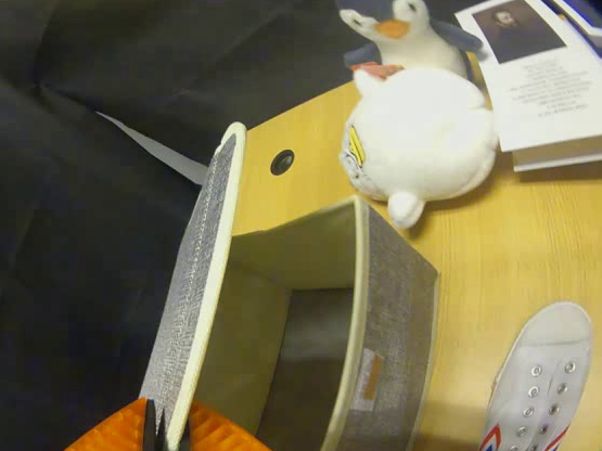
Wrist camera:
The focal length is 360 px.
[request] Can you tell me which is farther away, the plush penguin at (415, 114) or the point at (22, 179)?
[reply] point at (22, 179)
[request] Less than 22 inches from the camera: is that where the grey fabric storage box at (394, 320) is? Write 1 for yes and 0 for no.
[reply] 1
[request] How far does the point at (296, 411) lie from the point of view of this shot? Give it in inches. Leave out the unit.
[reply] 14.7
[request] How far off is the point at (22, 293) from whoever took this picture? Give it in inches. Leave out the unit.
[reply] 25.7
